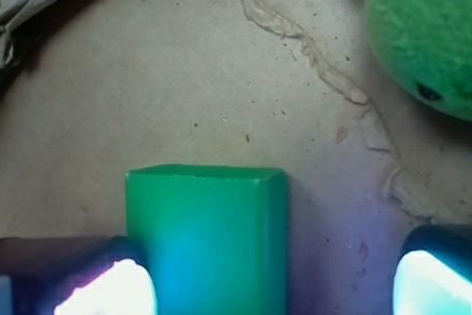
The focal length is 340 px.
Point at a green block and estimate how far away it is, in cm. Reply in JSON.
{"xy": [210, 224], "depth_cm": 6.5}
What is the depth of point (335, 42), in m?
0.07
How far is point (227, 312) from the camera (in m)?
0.07
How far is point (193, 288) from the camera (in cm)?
6.7
